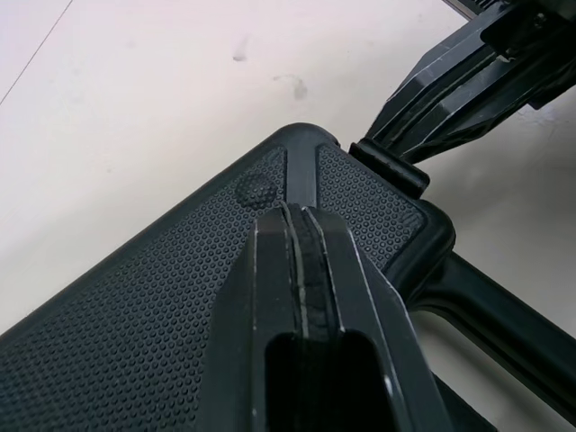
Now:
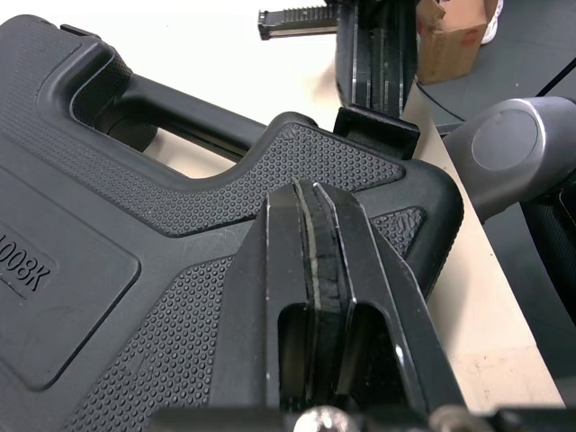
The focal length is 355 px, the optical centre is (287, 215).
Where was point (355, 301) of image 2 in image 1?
on the gripper
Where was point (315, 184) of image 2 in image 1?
on the gripper
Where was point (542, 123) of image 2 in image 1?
out of view
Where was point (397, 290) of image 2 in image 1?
on the gripper
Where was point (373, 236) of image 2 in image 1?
on the gripper
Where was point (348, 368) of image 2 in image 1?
on the gripper
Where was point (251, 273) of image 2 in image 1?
on the gripper
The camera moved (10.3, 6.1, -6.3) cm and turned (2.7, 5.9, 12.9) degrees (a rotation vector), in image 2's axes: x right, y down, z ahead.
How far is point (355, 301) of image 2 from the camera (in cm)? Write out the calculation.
Match in image 1: it moves with the camera, so can't triangulate
Depth by eye ~ 5.7 cm
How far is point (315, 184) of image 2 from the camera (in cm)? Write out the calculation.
Match in image 1: it moves with the camera, so can't triangulate
Depth by eye ~ 8.6 cm
